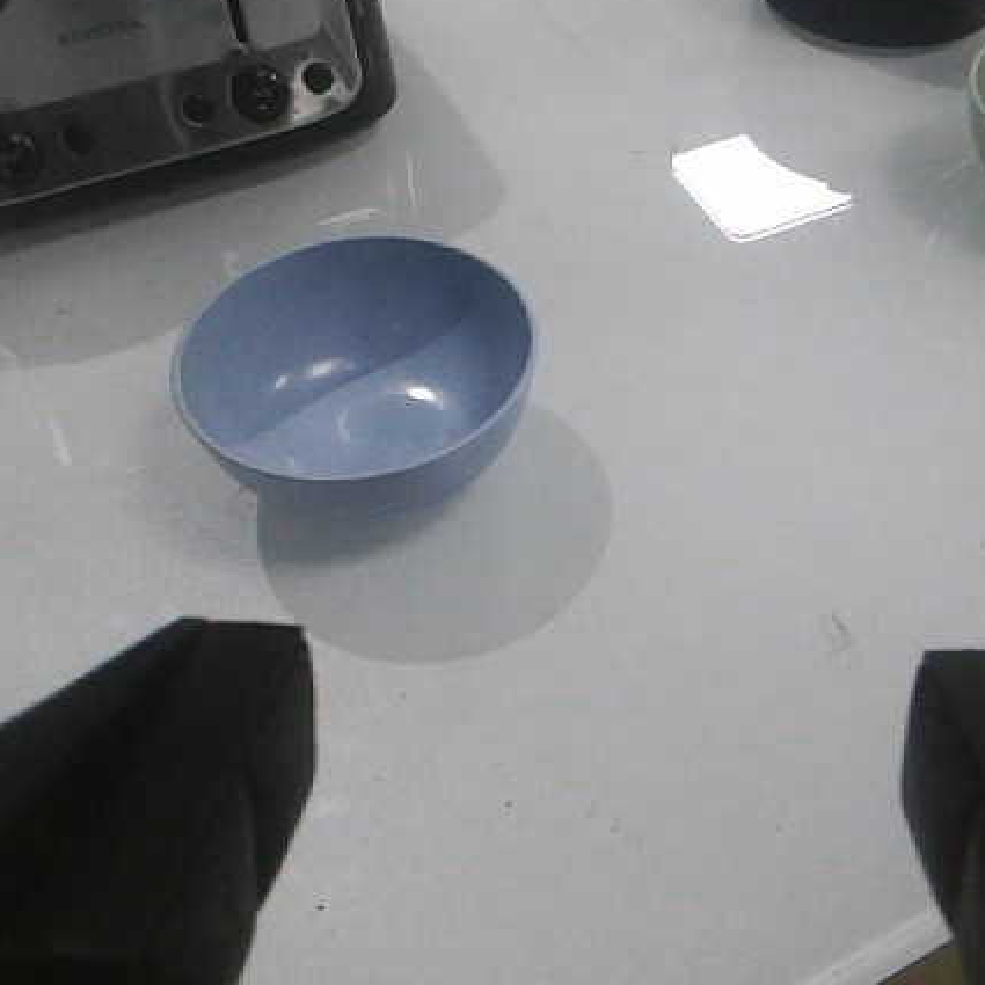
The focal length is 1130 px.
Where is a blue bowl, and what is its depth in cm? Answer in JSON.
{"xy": [353, 376], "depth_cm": 48.4}
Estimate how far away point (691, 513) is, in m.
0.45
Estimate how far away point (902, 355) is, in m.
0.51
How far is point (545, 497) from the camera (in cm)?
45.4
